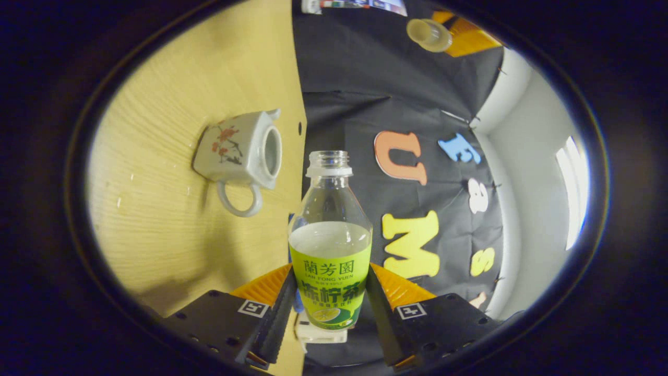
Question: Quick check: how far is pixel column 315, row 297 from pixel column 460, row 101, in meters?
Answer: about 1.624 meters

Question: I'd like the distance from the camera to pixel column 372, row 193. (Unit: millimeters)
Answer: about 706 millimeters

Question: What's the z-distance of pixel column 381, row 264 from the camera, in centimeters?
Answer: about 60.2 centimeters

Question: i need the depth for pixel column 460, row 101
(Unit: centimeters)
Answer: about 88.7 centimeters

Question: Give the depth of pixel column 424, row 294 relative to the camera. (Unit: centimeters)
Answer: about 7.7 centimeters

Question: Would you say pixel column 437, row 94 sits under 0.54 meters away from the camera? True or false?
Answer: false

